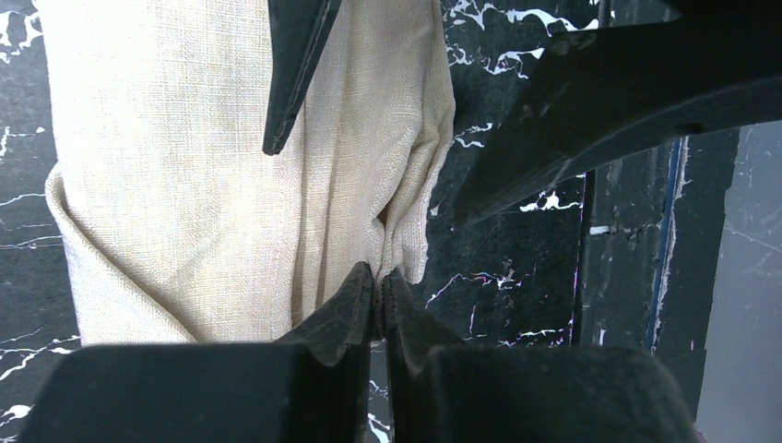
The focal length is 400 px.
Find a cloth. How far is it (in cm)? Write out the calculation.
Position in the image: (219, 234)
Endpoints: (51, 172), (442, 164)
Size in pixels = √((442 - 51)² + (172 - 164)²) = 391 px
Actual size ≈ 14.4 cm
Distance from the camera = focal length × actual size / size in pixels = 400 × 14.4 / 391 = 14.7 cm
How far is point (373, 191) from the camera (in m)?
0.15
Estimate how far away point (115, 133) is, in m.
0.14
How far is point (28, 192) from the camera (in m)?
0.15
